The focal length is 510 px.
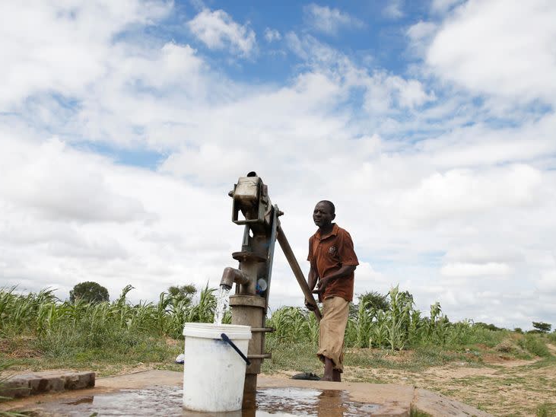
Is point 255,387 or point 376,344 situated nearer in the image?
point 255,387

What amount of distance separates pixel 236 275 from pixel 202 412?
0.71m

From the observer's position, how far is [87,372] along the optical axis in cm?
290

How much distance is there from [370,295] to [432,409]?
12819 millimetres

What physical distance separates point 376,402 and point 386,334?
683 cm

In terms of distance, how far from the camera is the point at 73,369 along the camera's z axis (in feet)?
16.3

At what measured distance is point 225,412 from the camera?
8.01ft

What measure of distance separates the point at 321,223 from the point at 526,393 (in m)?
3.09

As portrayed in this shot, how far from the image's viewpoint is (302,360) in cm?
702

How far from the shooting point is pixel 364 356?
8.09m

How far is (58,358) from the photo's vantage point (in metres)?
5.42

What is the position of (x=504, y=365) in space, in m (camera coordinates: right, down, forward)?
(3.80, 2.64, 8.46)

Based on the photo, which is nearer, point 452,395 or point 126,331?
point 452,395

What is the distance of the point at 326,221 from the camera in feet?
14.2

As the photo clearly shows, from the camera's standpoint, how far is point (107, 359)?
571 centimetres

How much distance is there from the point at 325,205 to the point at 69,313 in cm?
471

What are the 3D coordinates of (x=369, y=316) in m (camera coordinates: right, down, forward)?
(1.71, 2.04, 9.49)

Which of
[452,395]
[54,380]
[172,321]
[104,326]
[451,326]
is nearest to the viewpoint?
[54,380]

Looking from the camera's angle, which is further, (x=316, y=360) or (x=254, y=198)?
(x=316, y=360)

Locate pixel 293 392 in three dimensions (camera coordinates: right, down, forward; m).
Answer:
(0.10, 1.11, 3.06)

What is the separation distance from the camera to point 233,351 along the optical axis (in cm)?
245

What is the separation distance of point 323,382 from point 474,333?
9867 mm

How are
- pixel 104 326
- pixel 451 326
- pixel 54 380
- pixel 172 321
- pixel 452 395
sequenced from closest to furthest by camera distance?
pixel 54 380 < pixel 452 395 < pixel 104 326 < pixel 172 321 < pixel 451 326
